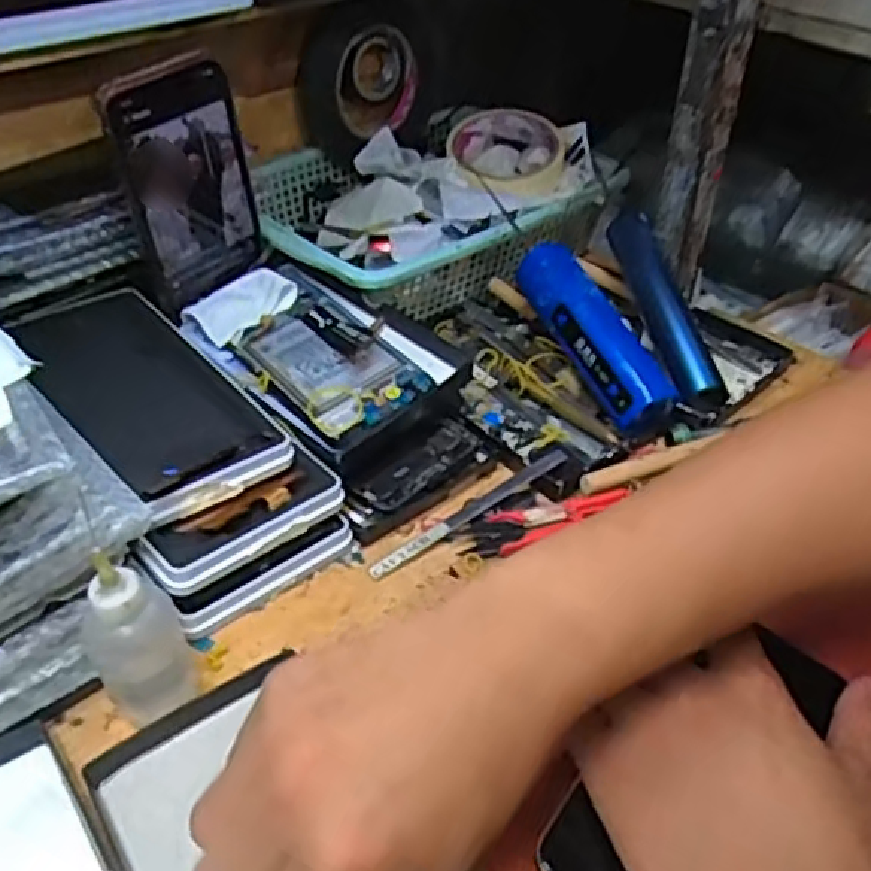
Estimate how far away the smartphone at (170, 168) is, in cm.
50.7
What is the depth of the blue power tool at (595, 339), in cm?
54.7
